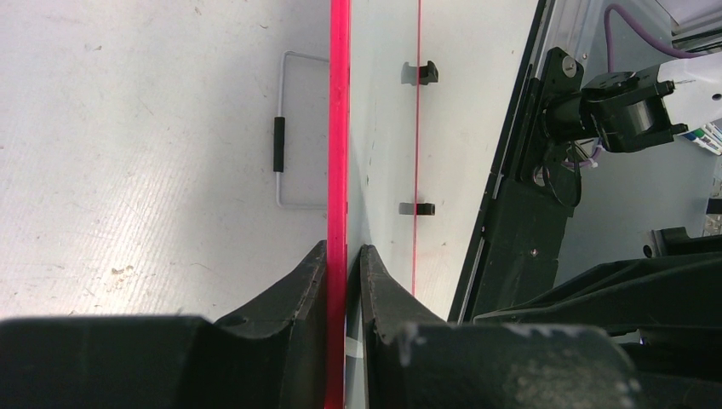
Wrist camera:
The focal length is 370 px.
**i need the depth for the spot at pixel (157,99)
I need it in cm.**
31.5 cm

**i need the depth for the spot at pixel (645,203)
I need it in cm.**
62.1 cm

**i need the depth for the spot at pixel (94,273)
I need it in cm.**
30.1 cm

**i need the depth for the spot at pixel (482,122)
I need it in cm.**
46.6 cm

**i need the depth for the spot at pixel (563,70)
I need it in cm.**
50.9 cm

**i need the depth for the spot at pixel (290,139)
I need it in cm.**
36.5 cm

